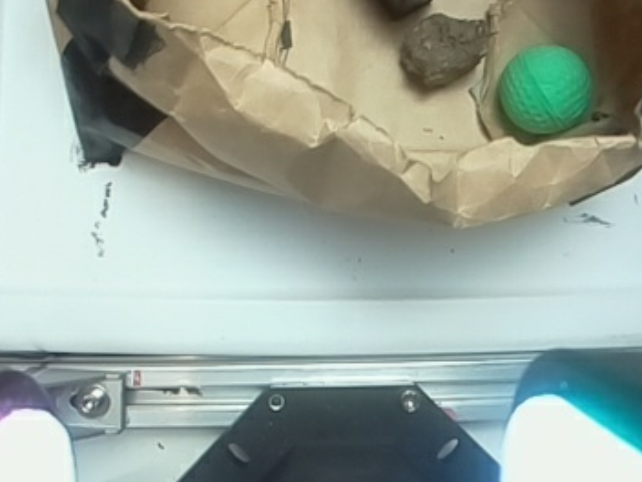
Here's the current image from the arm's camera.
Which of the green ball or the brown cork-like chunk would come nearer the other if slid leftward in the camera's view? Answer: the green ball
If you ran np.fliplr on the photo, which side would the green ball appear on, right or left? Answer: left
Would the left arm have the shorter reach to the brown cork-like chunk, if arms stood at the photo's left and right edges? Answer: no
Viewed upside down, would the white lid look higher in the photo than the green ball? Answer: yes
